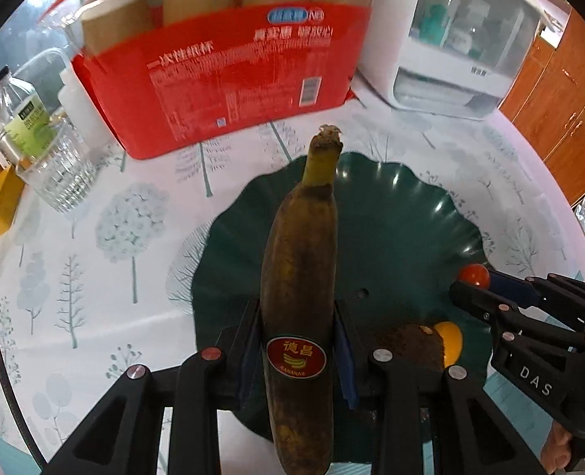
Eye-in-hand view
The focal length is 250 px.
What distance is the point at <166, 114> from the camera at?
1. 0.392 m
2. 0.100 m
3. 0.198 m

3. 0.198 m

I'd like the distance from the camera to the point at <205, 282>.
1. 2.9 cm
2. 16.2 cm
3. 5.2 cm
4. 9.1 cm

2. 16.2 cm

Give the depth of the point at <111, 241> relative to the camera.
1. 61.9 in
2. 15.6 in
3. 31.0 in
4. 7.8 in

4. 7.8 in

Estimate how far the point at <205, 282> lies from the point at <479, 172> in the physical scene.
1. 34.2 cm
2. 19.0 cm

1. 34.2 cm

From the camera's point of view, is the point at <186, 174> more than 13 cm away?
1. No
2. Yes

2. Yes

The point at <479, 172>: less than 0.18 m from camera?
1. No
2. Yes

1. No

